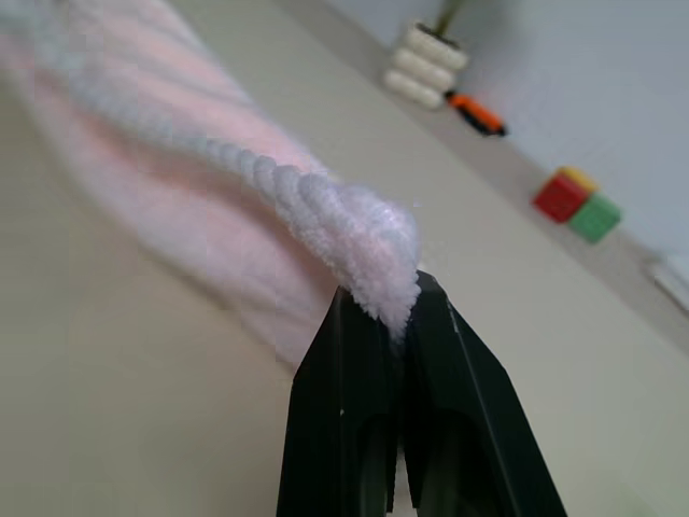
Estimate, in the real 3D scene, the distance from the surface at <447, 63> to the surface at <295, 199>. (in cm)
53.0 cm
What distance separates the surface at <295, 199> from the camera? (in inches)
3.2 in
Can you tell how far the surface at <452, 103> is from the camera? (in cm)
62.9 cm
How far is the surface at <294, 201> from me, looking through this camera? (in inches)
3.2 in
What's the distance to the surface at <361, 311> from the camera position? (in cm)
6.8 cm
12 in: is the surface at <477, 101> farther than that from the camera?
yes
